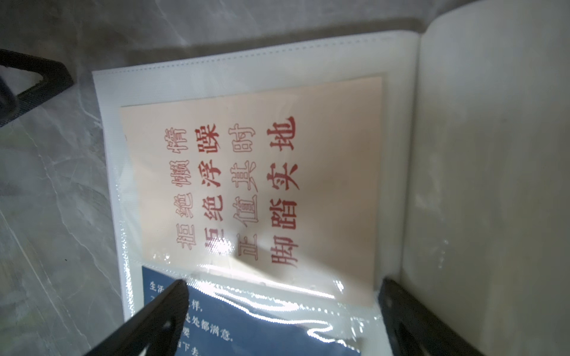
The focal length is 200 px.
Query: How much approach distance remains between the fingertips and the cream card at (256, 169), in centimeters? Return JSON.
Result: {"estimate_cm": 2.1}
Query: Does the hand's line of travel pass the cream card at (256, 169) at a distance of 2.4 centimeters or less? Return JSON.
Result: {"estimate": false}
